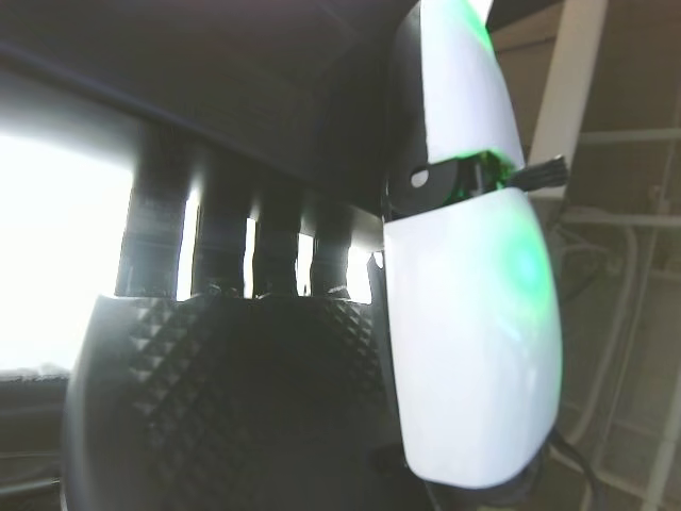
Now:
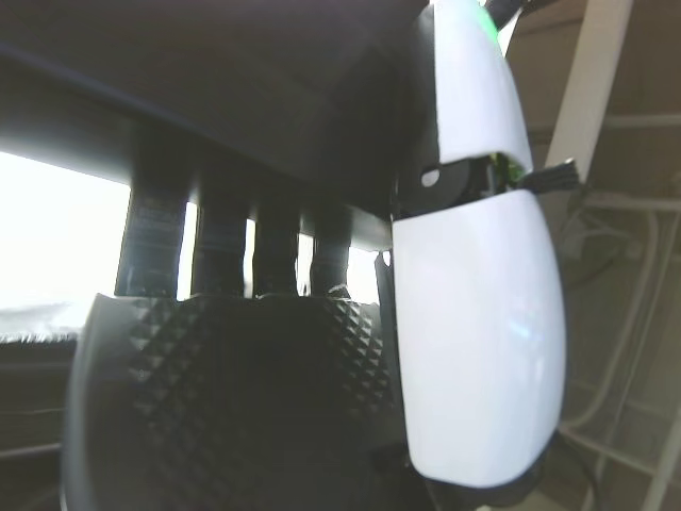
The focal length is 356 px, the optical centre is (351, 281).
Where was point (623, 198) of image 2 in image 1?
[601, 214]
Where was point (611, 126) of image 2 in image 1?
[587, 142]
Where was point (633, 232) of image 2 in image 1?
[613, 248]
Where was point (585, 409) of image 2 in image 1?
[572, 428]
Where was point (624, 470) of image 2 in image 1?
[614, 491]
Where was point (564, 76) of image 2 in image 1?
[539, 94]
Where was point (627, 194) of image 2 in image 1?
[605, 210]
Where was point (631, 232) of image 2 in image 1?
[611, 248]
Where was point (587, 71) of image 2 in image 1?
[561, 90]
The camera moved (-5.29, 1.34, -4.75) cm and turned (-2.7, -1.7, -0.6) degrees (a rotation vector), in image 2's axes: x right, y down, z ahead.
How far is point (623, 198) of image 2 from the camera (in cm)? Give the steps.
In image 1: (601, 214)
Lens distortion: small
Without the rotation = (601, 214) rotated by (2.7, 1.7, 0.6) degrees = (621, 198)
Shift in x = 621 − 623 = -2 px, too small to triangulate
Estimated depth ≈ 173.0 cm
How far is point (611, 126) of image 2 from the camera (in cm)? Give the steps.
In image 1: (587, 142)
Lens distortion: too large to triangulate
Estimated depth ≈ 171.8 cm
